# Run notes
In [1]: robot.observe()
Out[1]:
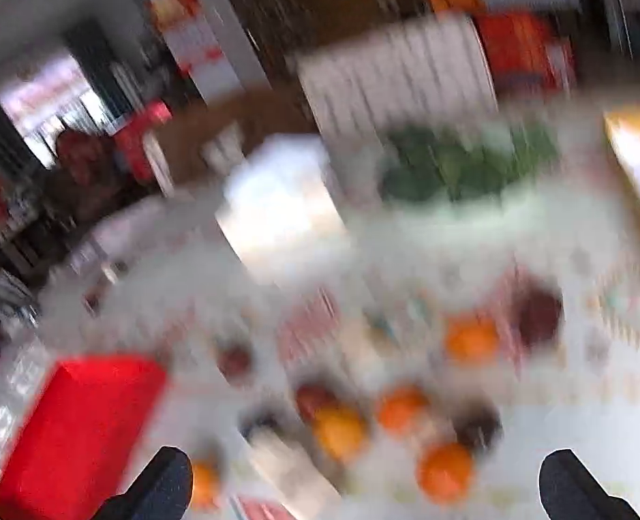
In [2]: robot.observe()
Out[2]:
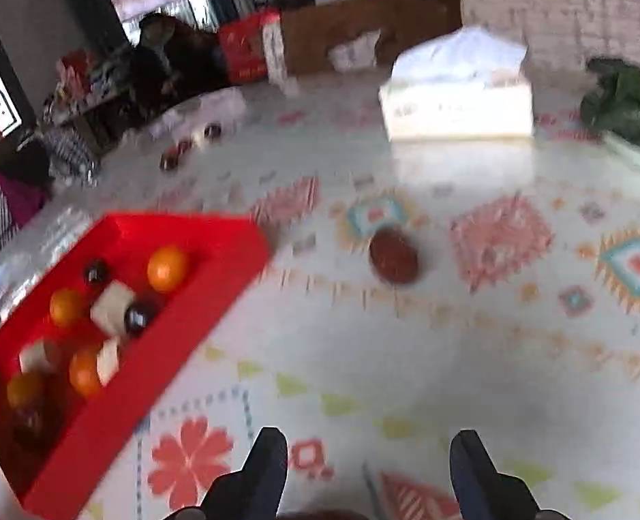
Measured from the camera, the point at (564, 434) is 0.14 meters away.
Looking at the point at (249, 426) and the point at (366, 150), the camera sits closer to the point at (249, 426).
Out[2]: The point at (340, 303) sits 0.25 meters from the camera.
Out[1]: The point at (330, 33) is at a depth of 3.41 meters.
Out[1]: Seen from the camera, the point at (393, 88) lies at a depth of 0.88 meters.
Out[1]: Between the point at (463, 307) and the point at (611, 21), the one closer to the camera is the point at (463, 307).
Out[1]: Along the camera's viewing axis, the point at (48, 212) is 3.27 meters out.
